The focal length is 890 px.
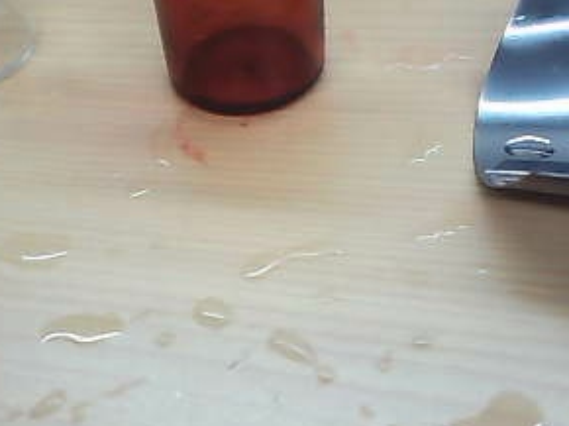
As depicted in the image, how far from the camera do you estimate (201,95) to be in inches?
10.48

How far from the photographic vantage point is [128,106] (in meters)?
0.274

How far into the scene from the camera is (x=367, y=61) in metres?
0.282

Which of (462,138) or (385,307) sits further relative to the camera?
(462,138)

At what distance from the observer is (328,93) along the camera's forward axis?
272 millimetres

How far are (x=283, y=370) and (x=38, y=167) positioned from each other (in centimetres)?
10.3

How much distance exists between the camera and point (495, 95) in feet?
0.839

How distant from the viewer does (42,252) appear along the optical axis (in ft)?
0.759

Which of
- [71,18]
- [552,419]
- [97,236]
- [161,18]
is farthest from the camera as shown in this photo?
[71,18]

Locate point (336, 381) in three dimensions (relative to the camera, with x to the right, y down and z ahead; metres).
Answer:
(0.012, 0.037, 0.197)

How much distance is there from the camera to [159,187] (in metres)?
0.247

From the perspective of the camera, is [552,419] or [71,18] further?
[71,18]

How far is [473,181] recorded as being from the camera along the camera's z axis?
0.240 meters

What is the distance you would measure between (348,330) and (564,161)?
0.245ft

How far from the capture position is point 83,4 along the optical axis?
1.042 ft

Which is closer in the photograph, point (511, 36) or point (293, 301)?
point (293, 301)

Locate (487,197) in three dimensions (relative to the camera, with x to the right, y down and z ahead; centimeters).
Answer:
(5.3, -0.4, 23.5)

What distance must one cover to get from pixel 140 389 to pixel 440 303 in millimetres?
72

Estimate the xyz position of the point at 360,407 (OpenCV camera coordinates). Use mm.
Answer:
(16, 42, 192)

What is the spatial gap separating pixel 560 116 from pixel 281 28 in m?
0.080

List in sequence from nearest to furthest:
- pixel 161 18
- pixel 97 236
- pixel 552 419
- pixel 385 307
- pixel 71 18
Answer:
pixel 552 419
pixel 385 307
pixel 97 236
pixel 161 18
pixel 71 18

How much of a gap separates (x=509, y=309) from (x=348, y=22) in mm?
128

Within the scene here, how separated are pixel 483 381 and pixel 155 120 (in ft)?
0.418
